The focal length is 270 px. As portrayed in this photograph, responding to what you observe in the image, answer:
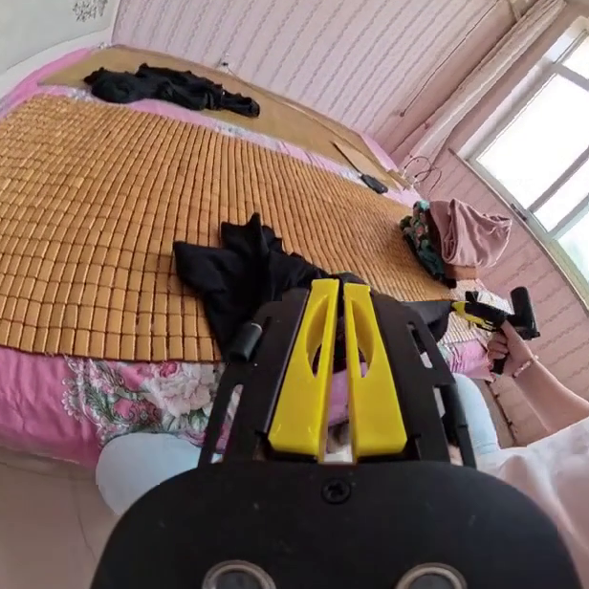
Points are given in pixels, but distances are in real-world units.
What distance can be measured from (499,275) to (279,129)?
1.748 meters

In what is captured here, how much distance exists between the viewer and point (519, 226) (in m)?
1.425

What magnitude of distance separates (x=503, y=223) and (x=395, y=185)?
0.786m

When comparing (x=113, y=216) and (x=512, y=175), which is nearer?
(x=113, y=216)

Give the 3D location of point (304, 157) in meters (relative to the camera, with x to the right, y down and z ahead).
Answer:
(0.026, -0.576, 1.051)

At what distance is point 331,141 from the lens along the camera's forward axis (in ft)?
4.483

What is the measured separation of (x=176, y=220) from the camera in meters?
0.538

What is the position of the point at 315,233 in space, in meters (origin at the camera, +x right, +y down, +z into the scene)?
(0.056, -0.172, 0.752)

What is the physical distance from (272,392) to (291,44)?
2016 millimetres

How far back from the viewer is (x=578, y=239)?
1160 mm

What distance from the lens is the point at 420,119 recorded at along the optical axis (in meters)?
1.873

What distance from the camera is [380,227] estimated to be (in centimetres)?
98.2

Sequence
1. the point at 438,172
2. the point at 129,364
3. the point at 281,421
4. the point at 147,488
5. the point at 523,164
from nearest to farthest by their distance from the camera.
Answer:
1. the point at 281,421
2. the point at 147,488
3. the point at 129,364
4. the point at 523,164
5. the point at 438,172

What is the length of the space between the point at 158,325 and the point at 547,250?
6.932 feet

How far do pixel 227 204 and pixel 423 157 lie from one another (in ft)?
6.706

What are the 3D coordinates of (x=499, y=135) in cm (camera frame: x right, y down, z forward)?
(168.4, -136.6, 157.7)

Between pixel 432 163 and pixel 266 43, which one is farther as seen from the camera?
pixel 432 163

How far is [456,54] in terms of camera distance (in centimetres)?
134.4

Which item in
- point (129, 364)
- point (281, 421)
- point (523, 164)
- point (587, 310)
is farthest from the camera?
point (523, 164)

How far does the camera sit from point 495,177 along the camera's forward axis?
1680mm

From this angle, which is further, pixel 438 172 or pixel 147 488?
pixel 438 172

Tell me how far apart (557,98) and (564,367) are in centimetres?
216.0

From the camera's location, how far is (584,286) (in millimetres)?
1105
